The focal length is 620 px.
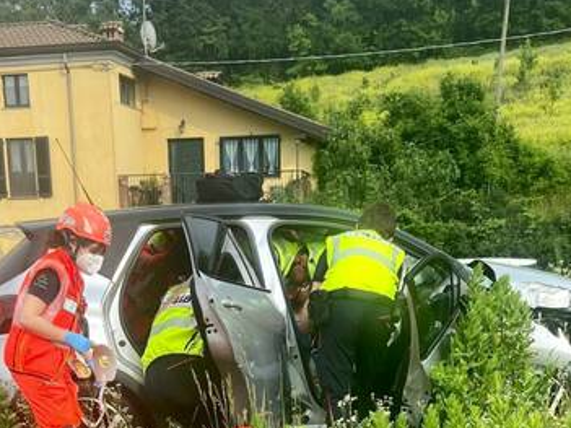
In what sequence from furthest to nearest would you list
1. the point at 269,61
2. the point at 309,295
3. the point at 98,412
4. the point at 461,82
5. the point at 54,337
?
the point at 269,61, the point at 461,82, the point at 309,295, the point at 98,412, the point at 54,337

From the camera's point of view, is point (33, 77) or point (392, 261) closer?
point (392, 261)

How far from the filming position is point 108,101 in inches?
787

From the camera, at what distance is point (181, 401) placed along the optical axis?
3.58 meters

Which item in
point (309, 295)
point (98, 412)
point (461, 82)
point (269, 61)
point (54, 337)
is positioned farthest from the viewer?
point (269, 61)

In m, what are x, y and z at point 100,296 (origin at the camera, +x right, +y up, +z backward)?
(-1.05, -0.47, -3.41)

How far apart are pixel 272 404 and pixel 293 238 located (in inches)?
58.1

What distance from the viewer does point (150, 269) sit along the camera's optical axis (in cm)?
394

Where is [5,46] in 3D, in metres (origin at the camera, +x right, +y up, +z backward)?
(-9.46, 5.67, -20.08)

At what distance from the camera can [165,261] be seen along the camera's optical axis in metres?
4.01

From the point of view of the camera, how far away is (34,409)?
2857 millimetres

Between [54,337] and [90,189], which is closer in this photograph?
[54,337]

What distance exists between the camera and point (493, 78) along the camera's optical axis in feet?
127

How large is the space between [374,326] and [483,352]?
60 cm

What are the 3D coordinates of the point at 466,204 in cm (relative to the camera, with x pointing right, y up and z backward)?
(409, 22, -1463)

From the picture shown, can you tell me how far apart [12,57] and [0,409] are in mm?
19602

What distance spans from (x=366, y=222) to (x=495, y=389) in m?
1.29

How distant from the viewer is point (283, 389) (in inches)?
136

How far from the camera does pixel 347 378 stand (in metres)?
3.69

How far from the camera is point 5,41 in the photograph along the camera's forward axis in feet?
68.3

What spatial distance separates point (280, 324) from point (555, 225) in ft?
39.1

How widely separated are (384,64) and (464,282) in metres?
51.1

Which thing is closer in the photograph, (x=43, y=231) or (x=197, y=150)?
(x=43, y=231)
